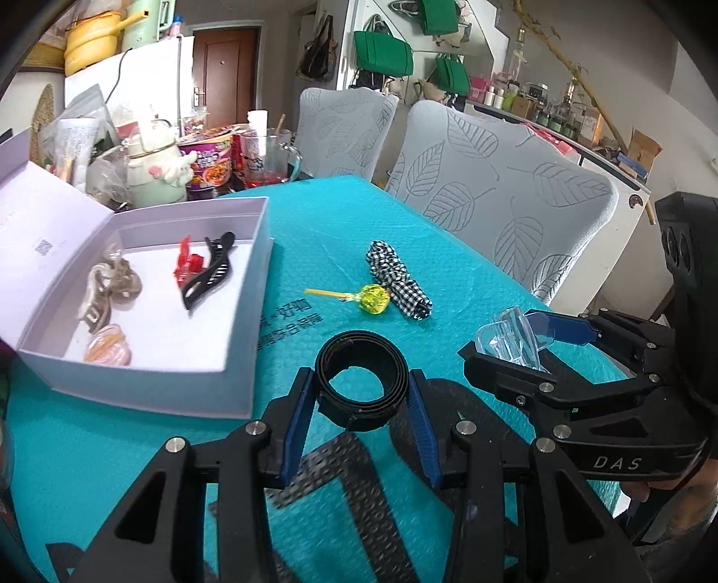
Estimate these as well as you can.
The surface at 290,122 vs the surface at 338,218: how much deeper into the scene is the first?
Roughly 2.133 metres
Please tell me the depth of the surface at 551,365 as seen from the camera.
Roughly 0.216 metres
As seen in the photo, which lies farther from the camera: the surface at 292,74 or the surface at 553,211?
The surface at 292,74
